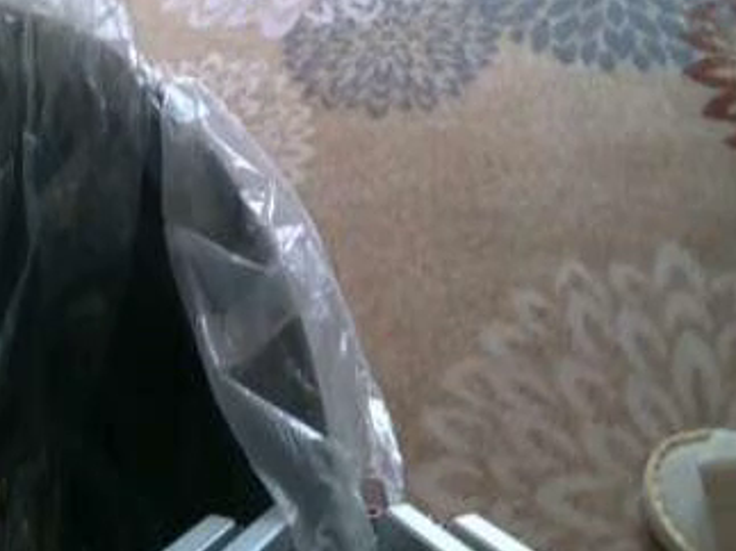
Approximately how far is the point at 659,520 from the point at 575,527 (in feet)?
0.190

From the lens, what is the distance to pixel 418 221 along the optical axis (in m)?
0.783

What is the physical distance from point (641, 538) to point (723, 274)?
23.9 cm

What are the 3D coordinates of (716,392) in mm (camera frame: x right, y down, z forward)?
(282, 71, 639)

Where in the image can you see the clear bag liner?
(238, 288)

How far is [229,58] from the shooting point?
3.264 feet

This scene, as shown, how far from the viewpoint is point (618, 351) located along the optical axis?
67.0 cm

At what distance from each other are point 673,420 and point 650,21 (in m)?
0.481

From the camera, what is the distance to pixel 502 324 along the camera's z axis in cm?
69.6

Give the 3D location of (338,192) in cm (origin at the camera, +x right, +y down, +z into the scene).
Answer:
(-3.5, -6.8, 81.7)

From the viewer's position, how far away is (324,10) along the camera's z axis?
104.9 cm

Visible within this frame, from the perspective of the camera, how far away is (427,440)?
628mm

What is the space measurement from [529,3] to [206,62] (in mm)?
439

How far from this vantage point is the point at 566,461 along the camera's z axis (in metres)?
0.611

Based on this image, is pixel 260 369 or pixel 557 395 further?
pixel 557 395

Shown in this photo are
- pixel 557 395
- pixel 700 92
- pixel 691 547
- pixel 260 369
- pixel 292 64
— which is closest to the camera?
pixel 260 369

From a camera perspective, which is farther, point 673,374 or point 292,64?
point 292,64

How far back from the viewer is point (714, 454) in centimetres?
57.2
